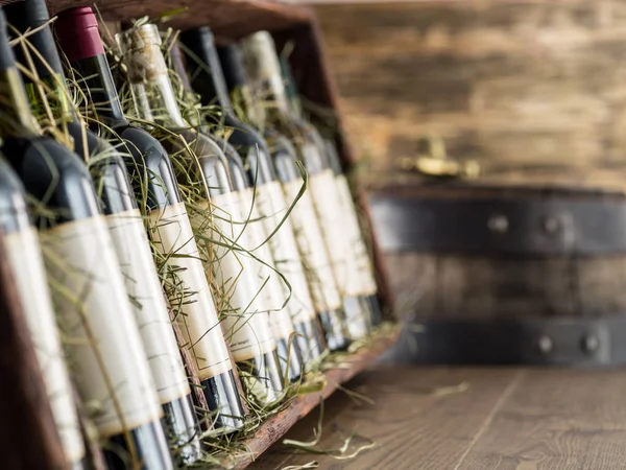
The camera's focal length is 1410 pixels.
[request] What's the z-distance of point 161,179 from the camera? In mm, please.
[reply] around 882 millimeters
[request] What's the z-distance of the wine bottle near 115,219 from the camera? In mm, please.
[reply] around 814 millimeters
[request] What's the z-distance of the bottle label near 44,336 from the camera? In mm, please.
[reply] around 735 millimeters
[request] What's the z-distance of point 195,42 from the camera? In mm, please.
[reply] around 1083 millimeters
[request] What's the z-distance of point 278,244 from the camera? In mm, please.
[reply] around 1034 millimeters
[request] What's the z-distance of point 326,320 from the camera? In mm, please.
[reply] around 1135 millimeters
